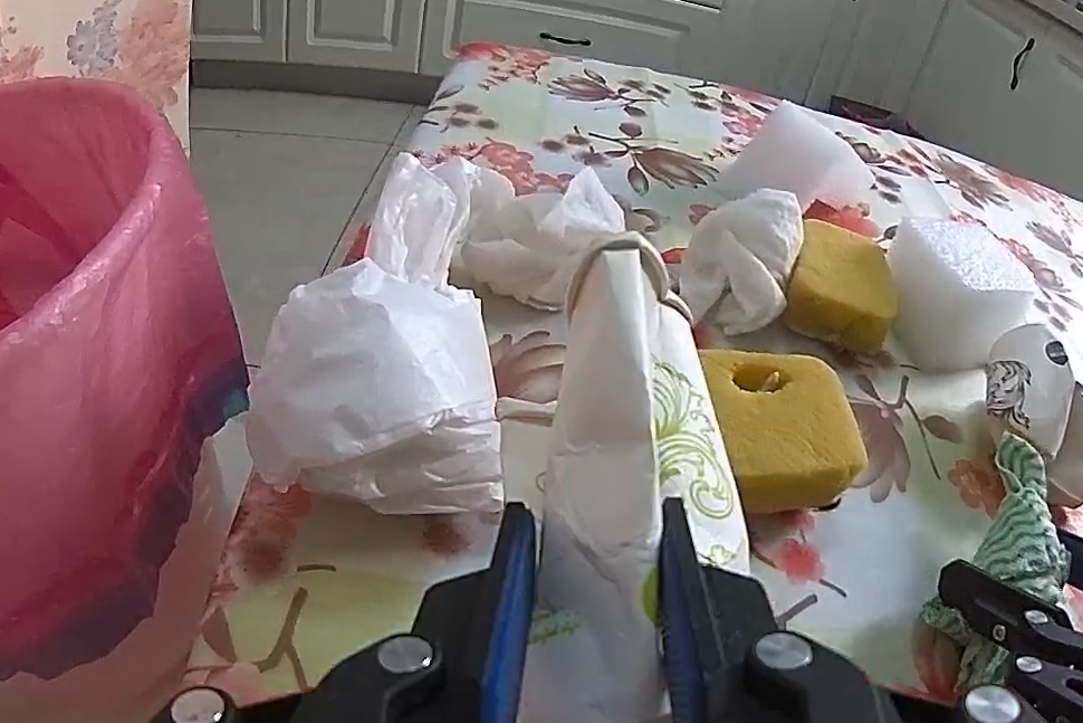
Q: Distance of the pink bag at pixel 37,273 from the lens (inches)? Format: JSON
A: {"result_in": 10.9}
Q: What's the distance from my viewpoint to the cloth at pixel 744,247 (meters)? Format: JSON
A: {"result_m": 0.290}
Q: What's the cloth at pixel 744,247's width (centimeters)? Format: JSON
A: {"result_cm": 4.7}
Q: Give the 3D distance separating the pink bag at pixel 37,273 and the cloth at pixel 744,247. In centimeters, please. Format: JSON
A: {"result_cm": 36.2}
